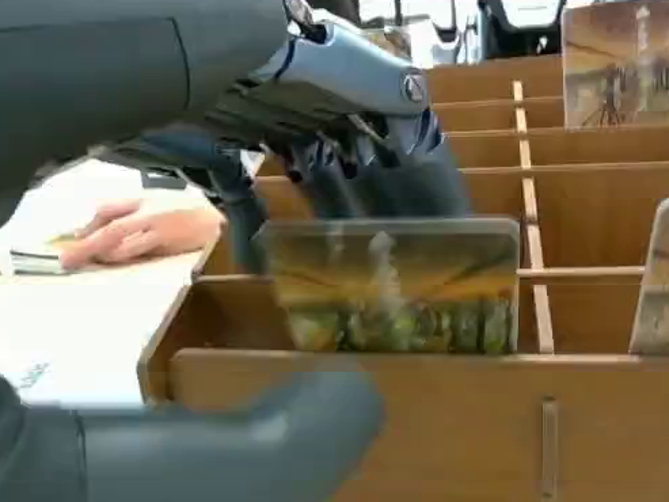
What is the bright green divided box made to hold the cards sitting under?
The box is brown, not green; it's under a robotic hand.

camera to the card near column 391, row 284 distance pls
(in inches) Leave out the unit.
5.1

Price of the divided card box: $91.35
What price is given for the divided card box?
The divided card box is priced at $91.35.

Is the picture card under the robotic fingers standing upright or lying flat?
It is standing upright in a slot of the wooden holder.

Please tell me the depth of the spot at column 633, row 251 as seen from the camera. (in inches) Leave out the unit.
7.1

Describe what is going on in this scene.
A dark robotic hand reaches over a brown wooden box divided into compartments, with its fingers at a picture card standing in one of them. Other cards stand in the box toward the right, and a person's hand rests on a white surface at the left.

